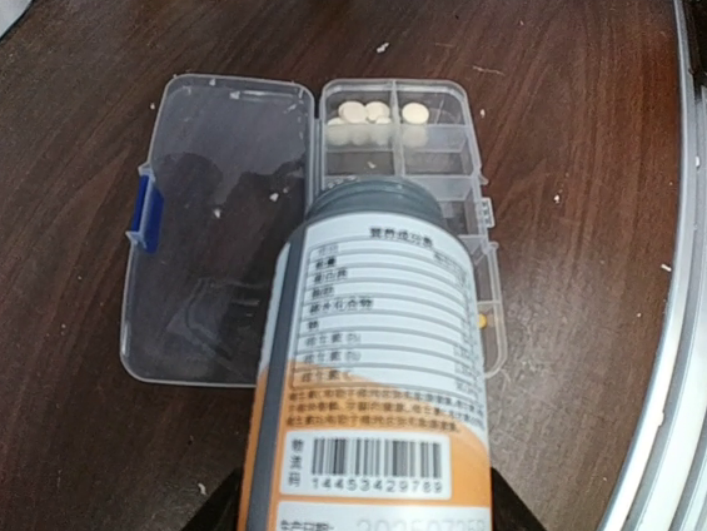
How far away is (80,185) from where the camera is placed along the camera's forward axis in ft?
0.583

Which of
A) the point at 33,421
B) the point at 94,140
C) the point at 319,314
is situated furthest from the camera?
the point at 94,140

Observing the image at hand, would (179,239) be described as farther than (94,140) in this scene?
No

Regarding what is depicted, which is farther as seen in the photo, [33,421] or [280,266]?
[33,421]

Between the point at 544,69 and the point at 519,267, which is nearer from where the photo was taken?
the point at 519,267

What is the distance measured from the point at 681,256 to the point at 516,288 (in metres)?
0.102

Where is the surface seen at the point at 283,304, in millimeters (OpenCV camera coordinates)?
(-15, 8, 87)

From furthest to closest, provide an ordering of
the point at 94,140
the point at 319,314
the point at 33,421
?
the point at 94,140 → the point at 33,421 → the point at 319,314

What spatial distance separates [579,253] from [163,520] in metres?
0.207

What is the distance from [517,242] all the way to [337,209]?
106 millimetres

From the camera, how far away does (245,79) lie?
0.194m

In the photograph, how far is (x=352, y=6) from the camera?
21.7 centimetres

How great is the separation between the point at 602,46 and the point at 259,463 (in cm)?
29.1

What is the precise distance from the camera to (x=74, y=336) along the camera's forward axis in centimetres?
15.5

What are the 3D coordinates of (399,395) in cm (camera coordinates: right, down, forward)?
(0.8, 2.1, 6.7)

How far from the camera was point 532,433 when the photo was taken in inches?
5.72

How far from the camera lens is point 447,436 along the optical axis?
6.5 centimetres

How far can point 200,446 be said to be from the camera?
0.143 m

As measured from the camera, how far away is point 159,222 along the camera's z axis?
0.157 metres

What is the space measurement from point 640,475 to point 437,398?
0.479 ft

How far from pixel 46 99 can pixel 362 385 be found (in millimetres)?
259

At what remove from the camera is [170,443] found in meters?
0.143

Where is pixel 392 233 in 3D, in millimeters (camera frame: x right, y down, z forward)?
(8, -7, 87)
